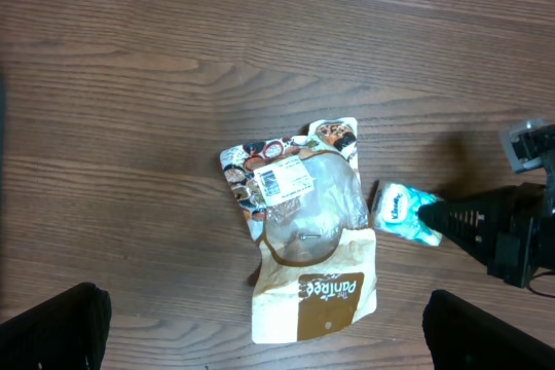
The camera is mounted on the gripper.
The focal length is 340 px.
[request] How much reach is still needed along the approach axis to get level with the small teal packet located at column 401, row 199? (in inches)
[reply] 8.8
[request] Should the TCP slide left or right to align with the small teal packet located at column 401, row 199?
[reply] right
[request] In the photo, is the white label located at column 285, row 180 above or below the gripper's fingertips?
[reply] above
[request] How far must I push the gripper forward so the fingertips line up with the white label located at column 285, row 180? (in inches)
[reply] 8.5
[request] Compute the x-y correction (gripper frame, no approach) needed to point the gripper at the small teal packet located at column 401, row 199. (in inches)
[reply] 5.4 right / 3.4 down
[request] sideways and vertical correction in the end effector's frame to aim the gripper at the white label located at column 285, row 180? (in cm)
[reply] 1.9 right / 6.3 down
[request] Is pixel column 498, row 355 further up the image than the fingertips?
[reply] no
